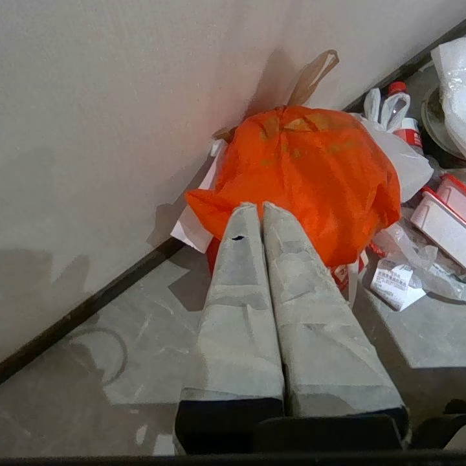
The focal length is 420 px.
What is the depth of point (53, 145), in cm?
35.6
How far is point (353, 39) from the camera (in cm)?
57.7
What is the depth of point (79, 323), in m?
0.705
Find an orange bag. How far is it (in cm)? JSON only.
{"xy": [319, 162], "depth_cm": 45.7}
